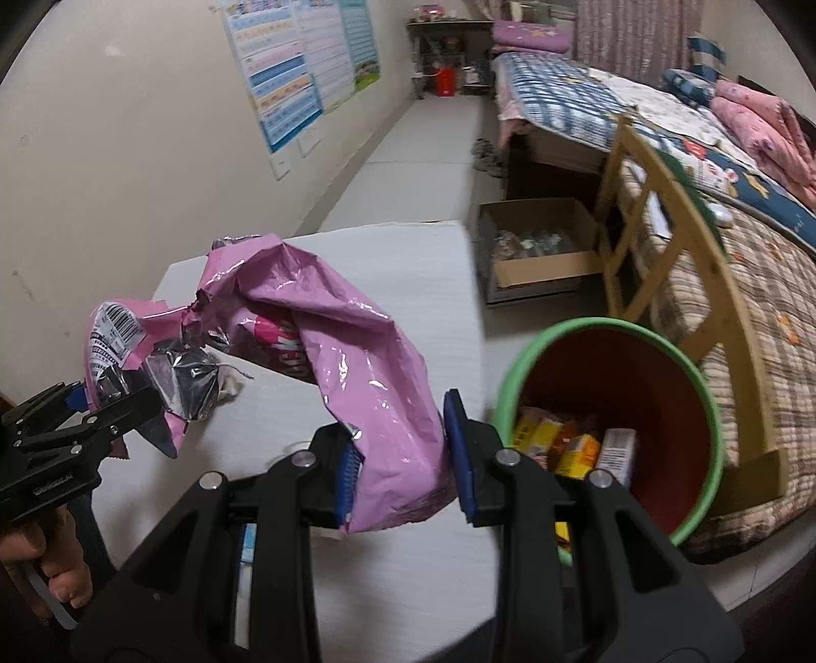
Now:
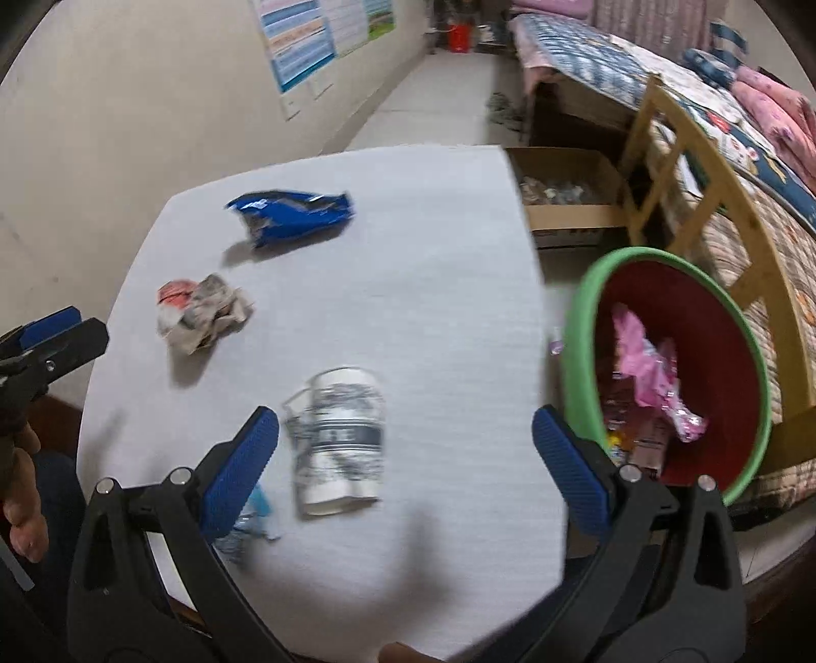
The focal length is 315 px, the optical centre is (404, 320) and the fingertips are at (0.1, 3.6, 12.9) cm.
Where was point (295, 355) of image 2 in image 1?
[277, 425]
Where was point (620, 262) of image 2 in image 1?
[556, 337]
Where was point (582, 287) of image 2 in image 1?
[512, 367]
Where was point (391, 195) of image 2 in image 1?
[360, 279]
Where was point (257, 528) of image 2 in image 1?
[250, 558]
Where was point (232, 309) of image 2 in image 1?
[226, 384]
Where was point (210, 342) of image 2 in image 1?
[207, 413]
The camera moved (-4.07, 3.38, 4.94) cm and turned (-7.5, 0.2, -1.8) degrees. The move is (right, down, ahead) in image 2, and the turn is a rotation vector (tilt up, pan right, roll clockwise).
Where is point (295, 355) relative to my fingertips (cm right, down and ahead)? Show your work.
Match in image 1: (277, 425)
Lens distortion: too large to triangulate
Depth by eye ≈ 24.5 cm
Right of the camera ≈ -8.9 cm
Down from the camera ≈ 2.8 cm
From the fingertips = (right, down, depth) − fingertips = (-8.9, 2.8, 24.5) − (0.1, 3.6, 12.9) = (-9.0, -0.8, 11.6) cm
Would the fingertips close on that exact spot? no
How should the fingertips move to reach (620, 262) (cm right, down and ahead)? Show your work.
Match in image 1: (556, 337)
Lens distortion: too large to triangulate
Depth by eye ≈ 21.6 cm
Right of the camera ≈ 18.2 cm
Down from the camera ≈ -4.9 cm
From the fingertips = (right, down, depth) − fingertips = (18.2, -4.9, 21.6) − (0.1, 3.6, 12.9) = (18.1, -8.5, 8.7) cm
Would the fingertips close on that exact spot? no
